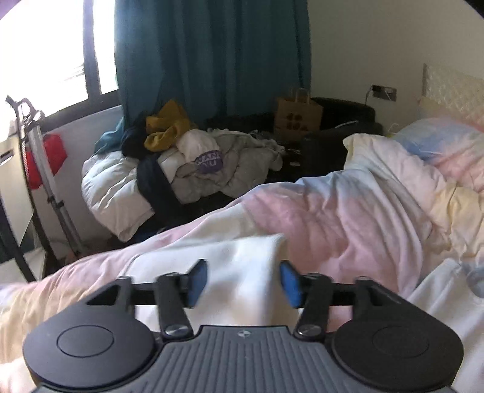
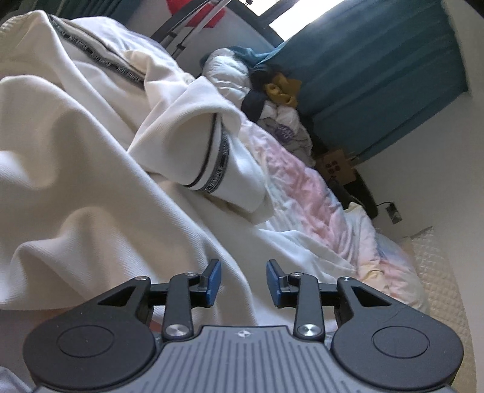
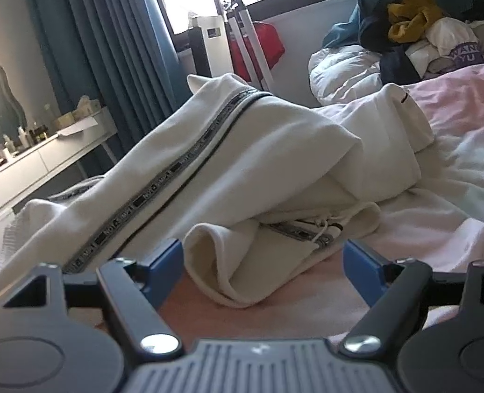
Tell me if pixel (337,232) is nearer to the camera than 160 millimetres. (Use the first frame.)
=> no
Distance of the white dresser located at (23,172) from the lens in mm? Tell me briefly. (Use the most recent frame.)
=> Somewhere near 1248 millimetres.
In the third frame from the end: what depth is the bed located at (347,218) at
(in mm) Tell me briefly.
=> 345 millimetres or so.
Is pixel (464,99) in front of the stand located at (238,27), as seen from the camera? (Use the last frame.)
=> yes
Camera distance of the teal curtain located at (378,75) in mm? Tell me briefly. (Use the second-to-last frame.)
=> 1341 millimetres, roughly.
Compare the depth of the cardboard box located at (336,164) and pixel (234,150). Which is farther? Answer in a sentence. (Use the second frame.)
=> It's the cardboard box located at (336,164).
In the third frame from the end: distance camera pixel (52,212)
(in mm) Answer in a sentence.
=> The camera is 804 millimetres from pixel (52,212).
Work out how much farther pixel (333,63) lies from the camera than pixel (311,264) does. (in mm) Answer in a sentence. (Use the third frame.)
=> That's about 850 millimetres.
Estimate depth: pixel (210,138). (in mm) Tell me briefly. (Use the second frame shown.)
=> Around 218 millimetres.
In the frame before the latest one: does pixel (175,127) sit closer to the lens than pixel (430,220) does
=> yes
